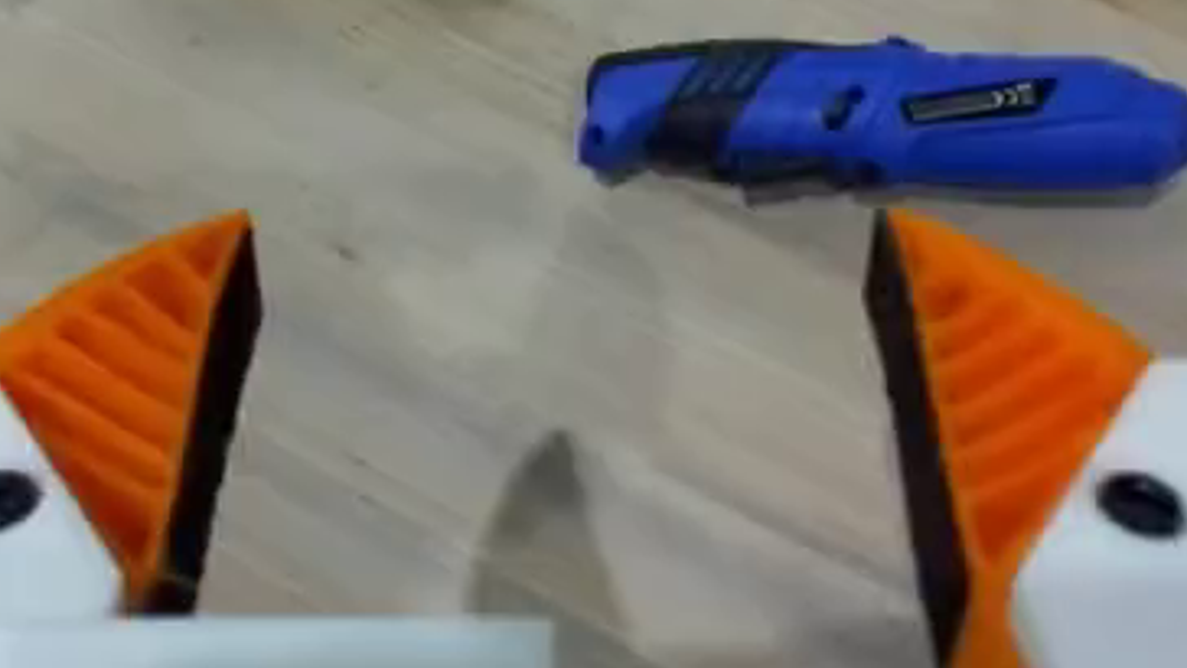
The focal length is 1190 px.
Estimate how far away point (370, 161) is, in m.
0.455
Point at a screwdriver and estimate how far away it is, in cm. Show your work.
Pixel: (882, 125)
Edge pixels: (916, 194), (919, 47)
Apparent span = √((919 − 916)² + (194 − 47)²) = 147 px
Physical span ≈ 5.0 cm
Depth = focal length × physical span / apparent span = 1190 × 5.0 / 147 = 40.5 cm
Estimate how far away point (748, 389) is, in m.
0.413
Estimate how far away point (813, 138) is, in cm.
40.0
